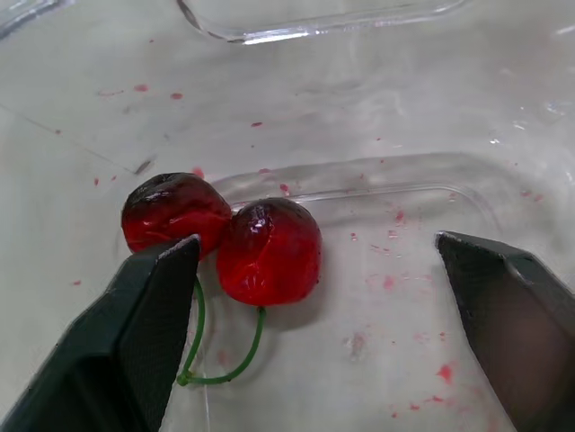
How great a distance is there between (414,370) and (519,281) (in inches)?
1.95

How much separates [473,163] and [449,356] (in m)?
0.062

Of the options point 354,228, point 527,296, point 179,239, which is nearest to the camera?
point 527,296

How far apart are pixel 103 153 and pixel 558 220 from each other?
0.158 meters

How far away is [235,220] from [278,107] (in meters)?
0.050

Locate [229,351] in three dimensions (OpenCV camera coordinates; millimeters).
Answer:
(-18, 41, 108)

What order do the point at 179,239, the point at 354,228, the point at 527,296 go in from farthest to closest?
1. the point at 354,228
2. the point at 179,239
3. the point at 527,296

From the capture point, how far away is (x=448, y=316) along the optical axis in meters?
0.106

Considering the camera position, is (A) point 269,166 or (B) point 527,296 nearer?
(B) point 527,296

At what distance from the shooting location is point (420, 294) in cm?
10.9

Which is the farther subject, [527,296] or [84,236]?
[84,236]

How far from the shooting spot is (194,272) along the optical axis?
0.093m

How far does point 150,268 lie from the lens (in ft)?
0.230

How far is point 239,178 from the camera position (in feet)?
0.418

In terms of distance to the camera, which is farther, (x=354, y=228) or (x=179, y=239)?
(x=354, y=228)

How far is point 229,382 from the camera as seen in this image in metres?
0.107

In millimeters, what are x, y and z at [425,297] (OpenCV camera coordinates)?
(42, 25, 108)

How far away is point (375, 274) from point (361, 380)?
0.032 meters

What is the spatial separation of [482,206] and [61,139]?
15.4 centimetres

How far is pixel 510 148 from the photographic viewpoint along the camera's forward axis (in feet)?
0.378

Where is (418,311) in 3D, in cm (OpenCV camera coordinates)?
(4.0, 2.9, 10.7)

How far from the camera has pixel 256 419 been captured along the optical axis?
0.342 feet

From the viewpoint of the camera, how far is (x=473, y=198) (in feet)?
0.376
